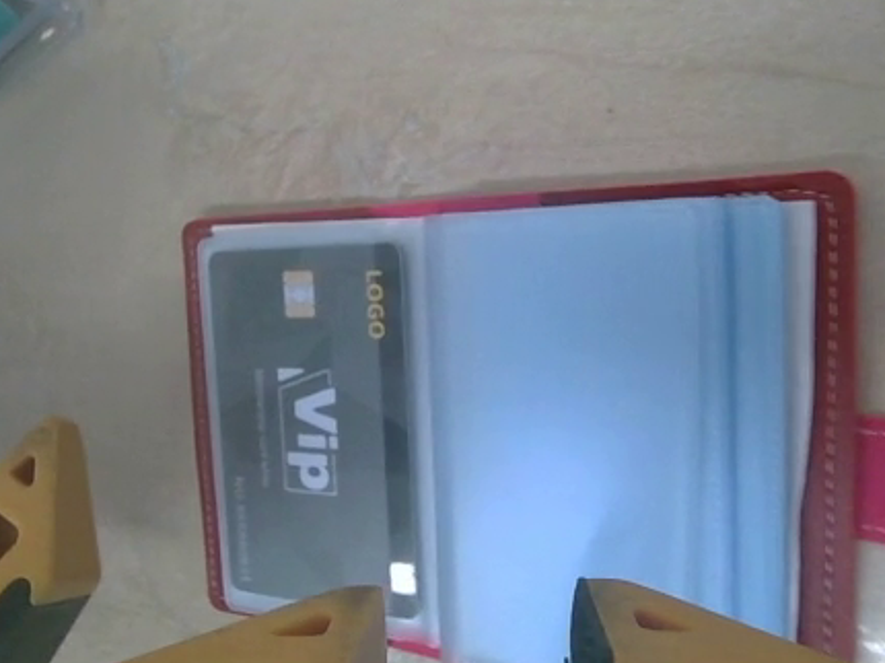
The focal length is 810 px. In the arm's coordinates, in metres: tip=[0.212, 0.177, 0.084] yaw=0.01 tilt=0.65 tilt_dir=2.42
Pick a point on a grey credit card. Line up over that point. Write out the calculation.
Grey credit card: pixel (307, 322)
Where the gripper would land: (663, 491)
Error right in the image ≈ -0.085 m
Error up in the image ≈ 0.030 m
Image right, in the arm's axes = (cos(yaw), sin(yaw)) = (cos(0.01), sin(0.01)) = (1.000, 0.010)
Image up, in the arm's axes = (-sin(yaw), cos(yaw)) = (-0.010, 1.000)
Move = error right * image right + error up * image up = -0.085 * (1.000, 0.010) + 0.030 * (-0.010, 1.000) = (-0.085, 0.029) m
Goal = tip + move = (0.212, 0.177) + (-0.085, 0.029) = (0.127, 0.206) m
Distance to move = sqrt((-0.085)^2 + 0.029^2) = 0.090 m
Lined up already (within 0.02 m)? 0.090 >= 0.02, so no
